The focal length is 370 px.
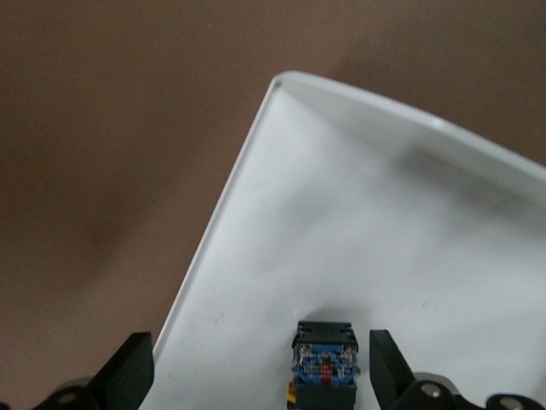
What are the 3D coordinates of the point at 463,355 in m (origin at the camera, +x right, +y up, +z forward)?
(0.128, -0.101, 0.242)

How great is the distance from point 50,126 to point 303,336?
25.5cm

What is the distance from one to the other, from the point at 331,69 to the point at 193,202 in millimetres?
148

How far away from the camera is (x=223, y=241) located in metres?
0.228

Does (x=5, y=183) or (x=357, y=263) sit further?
(x=5, y=183)

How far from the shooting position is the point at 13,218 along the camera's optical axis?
0.313m

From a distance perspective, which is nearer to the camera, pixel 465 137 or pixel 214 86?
pixel 465 137

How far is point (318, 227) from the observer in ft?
0.765

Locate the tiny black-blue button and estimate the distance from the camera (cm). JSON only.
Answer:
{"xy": [325, 362], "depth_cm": 20.6}

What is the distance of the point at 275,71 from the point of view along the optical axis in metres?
0.278

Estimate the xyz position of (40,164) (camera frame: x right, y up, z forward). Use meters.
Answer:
(-0.189, 0.033, 0.304)

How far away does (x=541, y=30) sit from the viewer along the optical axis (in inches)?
10.18

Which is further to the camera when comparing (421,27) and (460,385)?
(421,27)

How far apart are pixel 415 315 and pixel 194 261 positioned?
14.8 cm

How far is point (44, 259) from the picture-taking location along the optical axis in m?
0.316

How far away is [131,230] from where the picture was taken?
0.999 feet

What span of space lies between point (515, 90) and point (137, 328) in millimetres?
357

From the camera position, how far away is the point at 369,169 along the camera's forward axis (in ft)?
0.770
